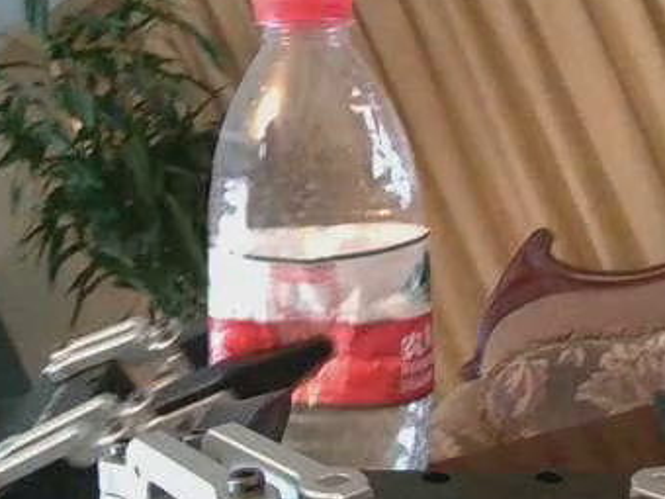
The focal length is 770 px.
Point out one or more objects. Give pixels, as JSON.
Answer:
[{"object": "bottle", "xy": [321, 202]}]

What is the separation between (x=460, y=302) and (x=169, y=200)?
1041mm

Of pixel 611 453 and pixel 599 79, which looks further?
pixel 599 79

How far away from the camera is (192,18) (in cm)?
289.1

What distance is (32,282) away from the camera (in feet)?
9.46

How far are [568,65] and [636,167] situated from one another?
372 millimetres

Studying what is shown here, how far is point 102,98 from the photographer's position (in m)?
2.25

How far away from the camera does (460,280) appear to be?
8.535 feet

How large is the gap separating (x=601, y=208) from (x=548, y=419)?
36.70 inches

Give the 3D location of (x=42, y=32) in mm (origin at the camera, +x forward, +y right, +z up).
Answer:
(2193, -784, 596)

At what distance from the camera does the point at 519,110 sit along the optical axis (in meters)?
2.35

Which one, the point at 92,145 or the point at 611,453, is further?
the point at 92,145

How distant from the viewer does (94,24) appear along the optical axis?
228.0 centimetres

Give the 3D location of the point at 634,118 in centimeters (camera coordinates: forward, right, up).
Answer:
(217.2, 89.7, 39.1)

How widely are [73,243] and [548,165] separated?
1.45 m

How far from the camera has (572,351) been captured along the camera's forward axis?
163.0 centimetres

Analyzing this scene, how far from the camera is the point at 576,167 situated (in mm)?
2296

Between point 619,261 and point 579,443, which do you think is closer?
point 579,443
